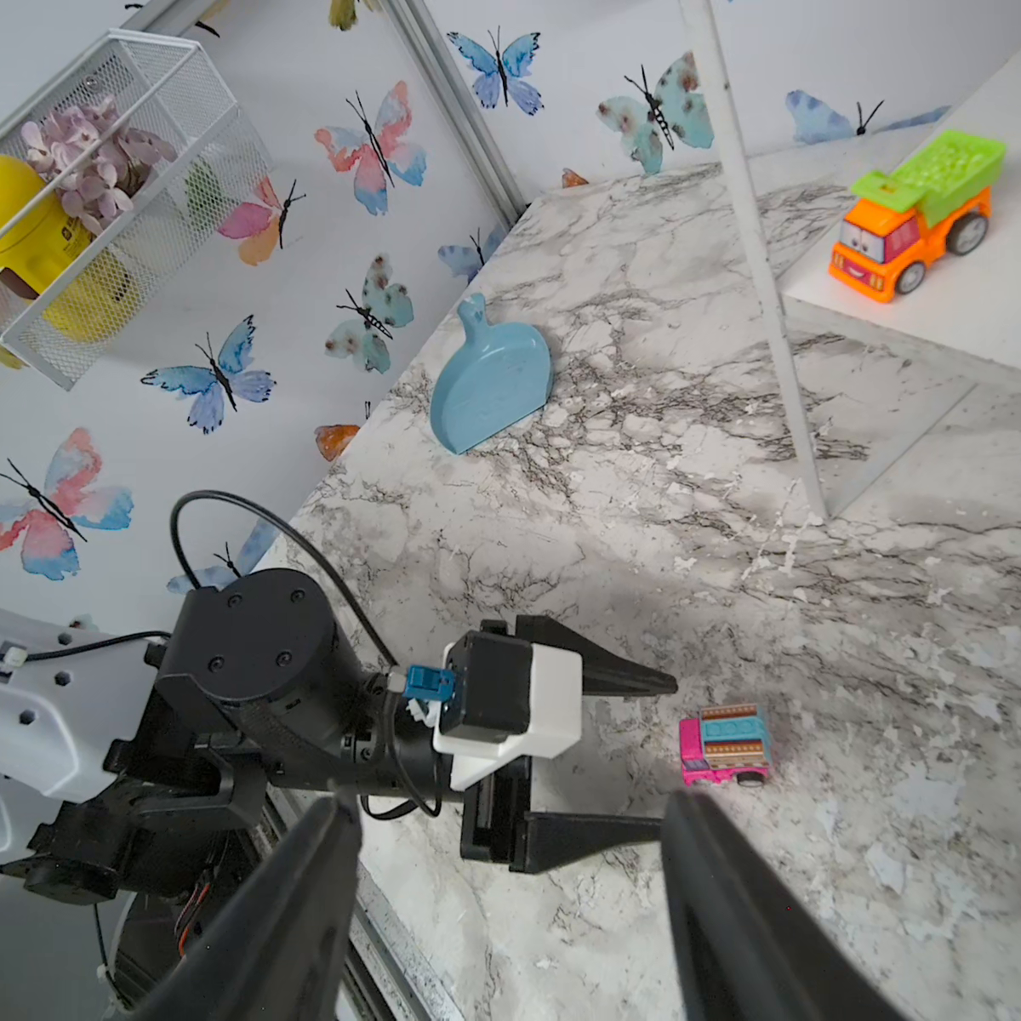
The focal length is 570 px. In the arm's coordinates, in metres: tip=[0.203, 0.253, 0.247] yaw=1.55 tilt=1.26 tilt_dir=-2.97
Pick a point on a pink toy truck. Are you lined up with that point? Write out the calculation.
Pink toy truck: pixel (725, 746)
Going straight down, the gripper lands at: (777, 980)
Gap right in the picture: about 0.008 m (measured parallel to the ground, though from here the point appears left of the landing spot)
Gap up in the picture: about 0.083 m
Picture right, in the arm's axes = (cos(yaw), sin(yaw)) = (cos(1.55), sin(1.55)) = (0.021, 1.000)
Picture up, in the arm's axes = (-sin(yaw), cos(yaw)) = (-1.000, 0.021)
Move = gap right * picture right + gap up * picture up = 0.008 * (0.021, 1.000) + 0.083 * (-1.000, 0.021) = (-0.083, 0.010) m
Goal = tip + move = (0.203, 0.253) + (-0.083, 0.010) = (0.120, 0.263) m
Distance to move = sqrt((-0.083)^2 + 0.010^2) = 0.084 m
Lined up (within 0.02 m)? 0.084 >= 0.02, so no
